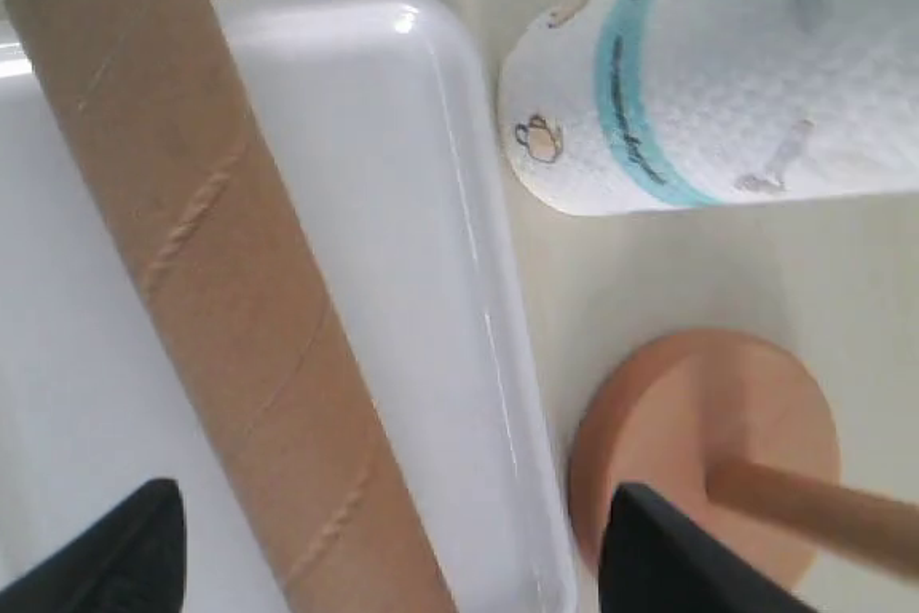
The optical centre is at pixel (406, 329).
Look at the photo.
from the fingertips to the paper towel roll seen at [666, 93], what's the x, y, z offset in cm? axes are x right, y down, z forward.
Answer: (7.2, -9.7, 9.8)
Give the vector from the gripper fingertips to the cardboard tube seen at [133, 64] in cm, in the camera frame with x right, y down, z forward.
Answer: (-6.7, -9.8, 7.7)
